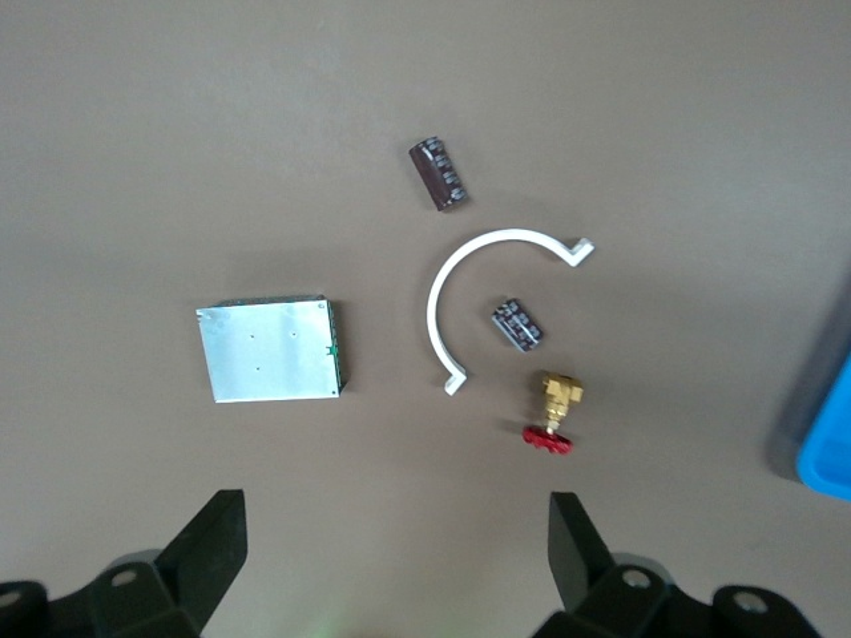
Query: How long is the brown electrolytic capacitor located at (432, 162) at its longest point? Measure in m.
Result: ~0.061 m.
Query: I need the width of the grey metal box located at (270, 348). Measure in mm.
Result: ~133 mm.
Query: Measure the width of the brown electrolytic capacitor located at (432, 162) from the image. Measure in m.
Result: ~0.030 m.
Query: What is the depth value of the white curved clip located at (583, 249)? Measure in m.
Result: ~0.473 m.
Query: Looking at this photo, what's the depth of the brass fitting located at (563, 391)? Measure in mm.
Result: ~506 mm.
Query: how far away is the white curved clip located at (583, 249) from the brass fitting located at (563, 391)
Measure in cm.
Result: ~13.9 cm.
